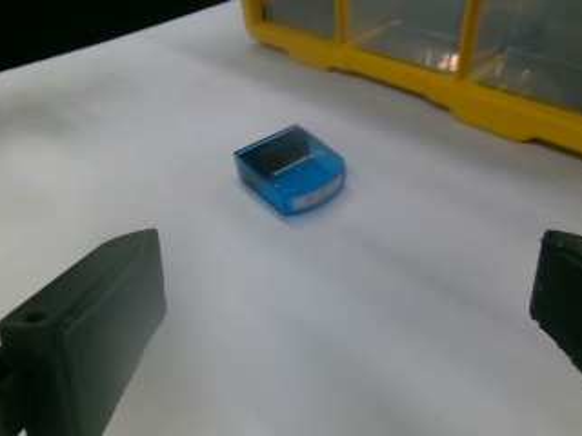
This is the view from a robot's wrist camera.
What's the camera depth reading for the point at (471, 380)? (in millimetres) Just the number. Answer: 152
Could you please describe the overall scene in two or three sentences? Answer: A small, translucent blue plastic object with a dark area inside rests on a white surface. Behind it is part of a yellow-framed item with clear panels, and dark gripper fingers are visible at the left and right edges.
Check: the point at (446, 169) nearer than 400mm to camera? Answer: Yes.
how far apart the box located at (290, 169) and the point at (342, 307)
(in millimetres) Just the number. Answer: 93
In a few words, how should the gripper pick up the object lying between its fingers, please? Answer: Gently, by its opposite sides.
Along the viewing direction, how far away is the box located at (290, 169)? (in millimetres) Just the number. Answer: 238
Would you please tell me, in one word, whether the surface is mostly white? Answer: Yes
